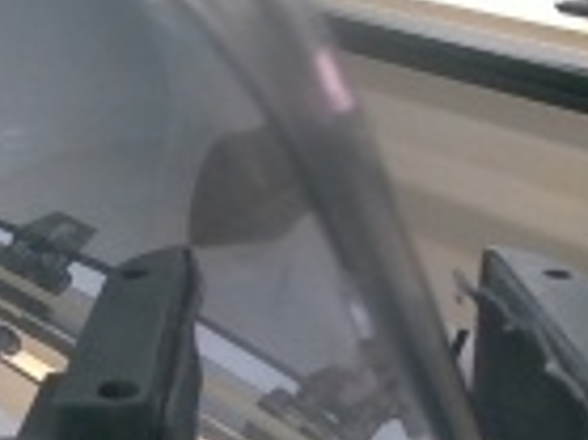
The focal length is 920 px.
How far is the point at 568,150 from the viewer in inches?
52.06

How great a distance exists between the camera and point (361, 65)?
148.5 centimetres

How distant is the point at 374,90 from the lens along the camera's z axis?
4.867 ft

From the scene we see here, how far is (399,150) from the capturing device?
1.483 meters

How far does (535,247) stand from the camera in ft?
4.548

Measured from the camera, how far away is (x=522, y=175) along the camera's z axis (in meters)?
1.374

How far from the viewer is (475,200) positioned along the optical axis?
1426mm

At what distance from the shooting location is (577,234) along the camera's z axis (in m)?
1.342

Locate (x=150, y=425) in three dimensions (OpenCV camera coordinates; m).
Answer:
(-0.012, 0.017, 0.074)

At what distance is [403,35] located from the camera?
104.3 cm
